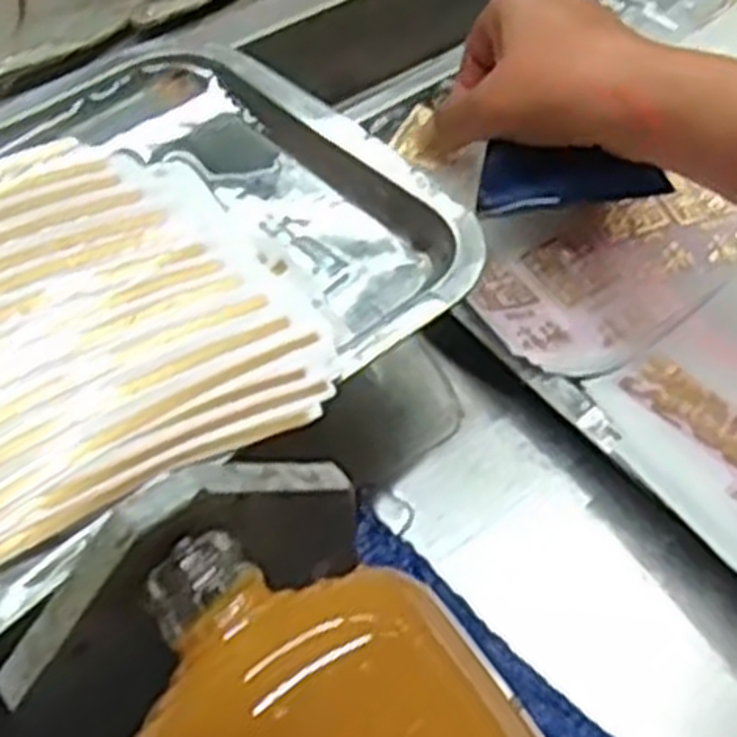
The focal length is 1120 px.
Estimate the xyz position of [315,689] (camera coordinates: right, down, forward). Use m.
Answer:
(-0.010, 0.061, 0.226)

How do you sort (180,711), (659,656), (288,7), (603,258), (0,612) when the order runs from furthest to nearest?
(288,7), (603,258), (659,656), (0,612), (180,711)

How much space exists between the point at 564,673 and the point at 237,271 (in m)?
0.17

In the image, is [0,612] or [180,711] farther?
[0,612]

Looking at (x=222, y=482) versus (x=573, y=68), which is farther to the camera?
(x=573, y=68)

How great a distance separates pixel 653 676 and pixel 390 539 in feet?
0.31

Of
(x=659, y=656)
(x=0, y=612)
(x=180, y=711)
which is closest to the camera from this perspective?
(x=180, y=711)

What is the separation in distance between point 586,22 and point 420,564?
0.21 meters

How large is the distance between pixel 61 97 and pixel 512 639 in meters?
0.28

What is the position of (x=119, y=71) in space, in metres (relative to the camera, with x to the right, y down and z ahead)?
(-0.108, -0.129, 0.471)

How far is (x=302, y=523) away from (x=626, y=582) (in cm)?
12.4

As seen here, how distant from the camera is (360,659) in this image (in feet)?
0.76

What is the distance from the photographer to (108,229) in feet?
1.35

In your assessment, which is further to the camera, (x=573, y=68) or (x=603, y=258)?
(x=603, y=258)

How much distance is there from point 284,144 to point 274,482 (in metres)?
0.20

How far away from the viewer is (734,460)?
399mm

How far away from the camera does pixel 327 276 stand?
1.302 feet

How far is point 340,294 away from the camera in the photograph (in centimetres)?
39.2

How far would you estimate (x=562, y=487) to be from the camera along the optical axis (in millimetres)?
410

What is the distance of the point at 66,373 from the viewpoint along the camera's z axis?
375mm

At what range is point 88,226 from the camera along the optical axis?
0.41m

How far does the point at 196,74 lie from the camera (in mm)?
465

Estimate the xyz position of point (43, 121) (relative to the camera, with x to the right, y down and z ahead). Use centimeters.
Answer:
(-13.5, -10.2, 45.3)
